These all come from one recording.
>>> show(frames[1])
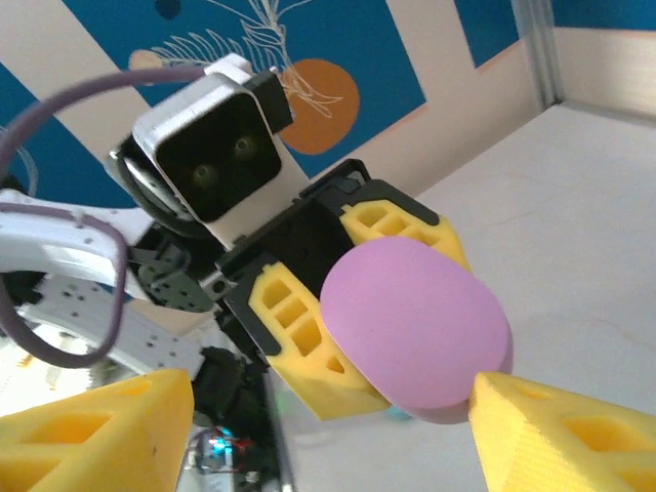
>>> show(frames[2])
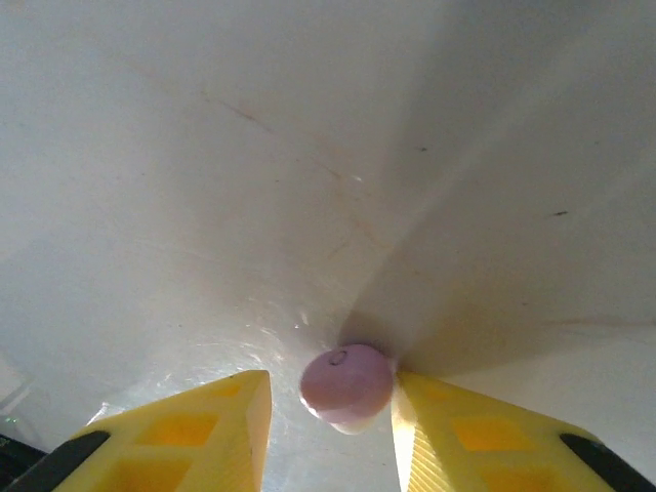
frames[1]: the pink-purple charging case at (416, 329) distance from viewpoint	10.5 cm
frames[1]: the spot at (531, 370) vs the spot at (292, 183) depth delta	25.6 cm
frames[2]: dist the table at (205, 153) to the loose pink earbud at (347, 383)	5.5 cm
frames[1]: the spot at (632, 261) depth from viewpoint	47.6 cm
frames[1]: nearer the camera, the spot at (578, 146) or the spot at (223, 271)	The spot at (223, 271)
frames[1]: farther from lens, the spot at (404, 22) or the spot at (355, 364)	The spot at (404, 22)
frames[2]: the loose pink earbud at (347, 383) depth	8.6 cm
